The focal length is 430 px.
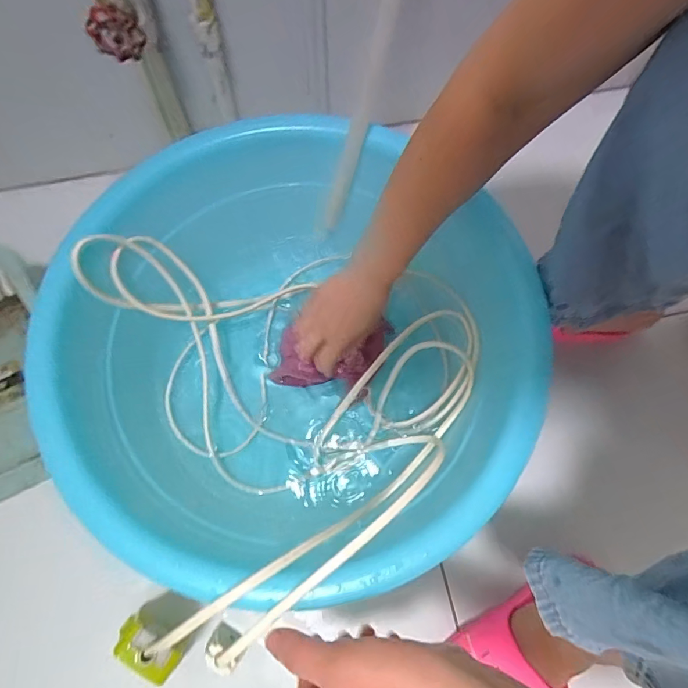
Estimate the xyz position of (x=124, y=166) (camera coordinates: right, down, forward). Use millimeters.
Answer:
(-340, -274, 659)

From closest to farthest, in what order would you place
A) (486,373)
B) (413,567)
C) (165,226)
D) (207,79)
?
(413,567) < (486,373) < (165,226) < (207,79)

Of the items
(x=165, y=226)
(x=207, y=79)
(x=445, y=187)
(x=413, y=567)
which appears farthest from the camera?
(x=207, y=79)

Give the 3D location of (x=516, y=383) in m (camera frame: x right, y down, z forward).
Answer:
(0.159, 0.037, 0.393)

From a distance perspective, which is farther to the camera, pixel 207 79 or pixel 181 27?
pixel 207 79

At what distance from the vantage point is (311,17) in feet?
1.75

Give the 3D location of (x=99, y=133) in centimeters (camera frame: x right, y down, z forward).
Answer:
(-33.8, -29.1, 59.0)

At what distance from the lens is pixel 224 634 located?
0.35m

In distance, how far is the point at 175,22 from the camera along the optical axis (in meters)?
0.44

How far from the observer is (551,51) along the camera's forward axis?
25.8 cm

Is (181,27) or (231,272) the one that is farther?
(231,272)

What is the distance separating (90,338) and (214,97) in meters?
0.37

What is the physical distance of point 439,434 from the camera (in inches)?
18.32

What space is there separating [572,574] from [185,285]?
448 mm

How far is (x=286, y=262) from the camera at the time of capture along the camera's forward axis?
1.933 feet

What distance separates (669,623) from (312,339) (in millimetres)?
383

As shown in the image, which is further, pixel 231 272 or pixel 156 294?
pixel 231 272

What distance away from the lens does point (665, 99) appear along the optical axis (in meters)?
0.22

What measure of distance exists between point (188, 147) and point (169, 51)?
0.464 feet

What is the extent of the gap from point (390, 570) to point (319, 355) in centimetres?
25.6

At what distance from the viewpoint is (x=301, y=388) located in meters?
0.52

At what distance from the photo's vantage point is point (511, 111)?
0.30m

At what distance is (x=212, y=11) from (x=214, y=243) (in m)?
0.24
